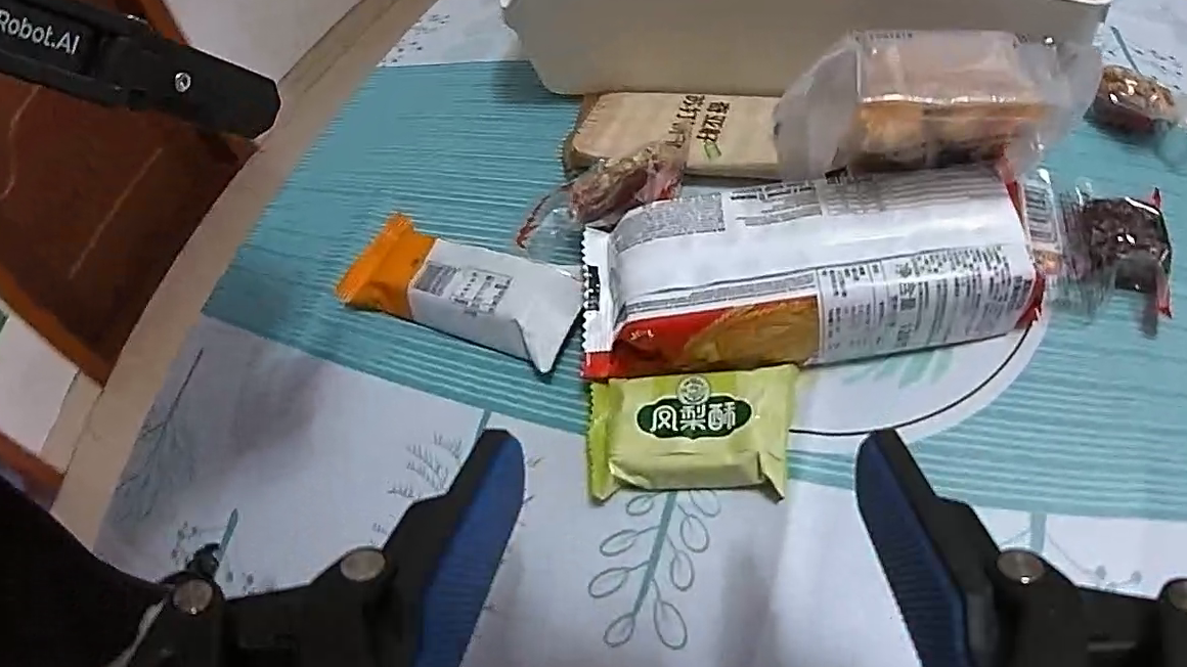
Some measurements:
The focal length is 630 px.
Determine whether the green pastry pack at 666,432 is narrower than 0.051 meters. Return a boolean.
true
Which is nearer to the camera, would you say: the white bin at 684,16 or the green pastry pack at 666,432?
The green pastry pack, it seems.
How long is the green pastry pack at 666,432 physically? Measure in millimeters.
I'd put the green pastry pack at 666,432 at 69 millimeters.
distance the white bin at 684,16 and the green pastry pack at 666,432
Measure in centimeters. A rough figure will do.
Around 19 centimeters, point to point.
